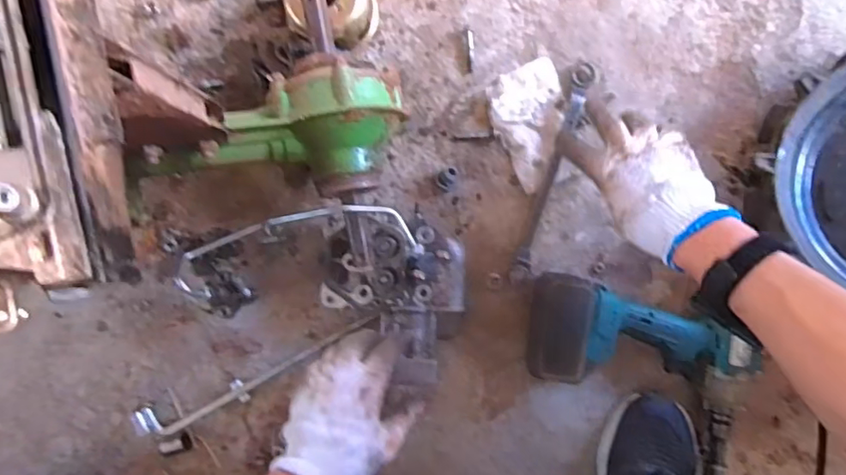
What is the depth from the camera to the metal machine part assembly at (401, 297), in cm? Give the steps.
Opposite edges: (394, 211), (394, 385)
True size across the line of sight ≈ 19.1 cm
Size in the image = 385 − 211 = 174 px
Focal length ≈ 550 px
Distance from the camera = focal length × true size ÷ size in the image = 550 × 19.1 ÷ 174 = 60.4 cm
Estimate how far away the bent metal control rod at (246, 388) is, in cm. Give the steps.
Opposite edges: (131, 417), (374, 318)
True size across the line of sight ≈ 29.5 cm
Size in the image = √((374 − 131)² + (417 − 318)²) = 262 px
Distance from the camera = focal length × true size ÷ size in the image = 550 × 29.5 ÷ 262 = 61.9 cm
